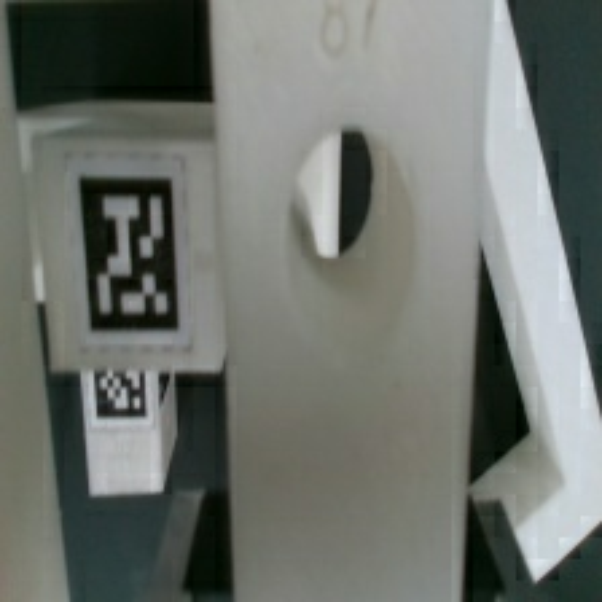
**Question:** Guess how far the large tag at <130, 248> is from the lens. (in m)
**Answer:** It's 0.095m away.

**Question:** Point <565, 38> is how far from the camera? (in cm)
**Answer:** 18.5cm, roughly.

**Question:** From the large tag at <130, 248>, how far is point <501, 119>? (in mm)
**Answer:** About 133mm apart.

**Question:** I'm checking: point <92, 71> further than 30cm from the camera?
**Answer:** no

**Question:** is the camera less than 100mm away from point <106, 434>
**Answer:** no

